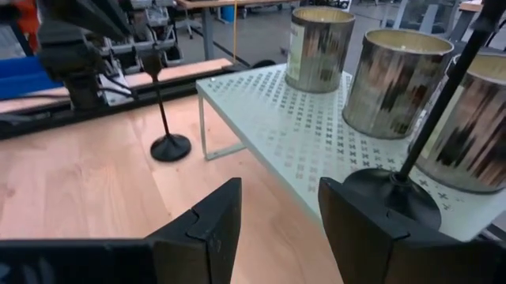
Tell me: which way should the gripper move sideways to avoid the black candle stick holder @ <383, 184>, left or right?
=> left
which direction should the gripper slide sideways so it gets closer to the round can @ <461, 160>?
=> right
